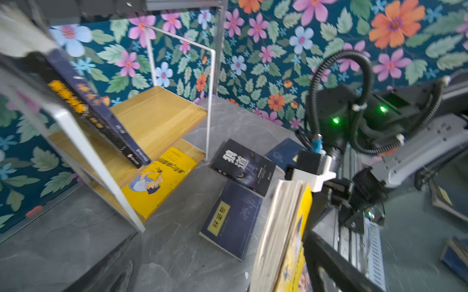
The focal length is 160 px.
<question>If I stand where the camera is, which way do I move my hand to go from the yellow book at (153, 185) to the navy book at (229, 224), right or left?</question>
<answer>right</answer>
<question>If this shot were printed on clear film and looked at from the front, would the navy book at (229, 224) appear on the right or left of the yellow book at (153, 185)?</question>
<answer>right</answer>
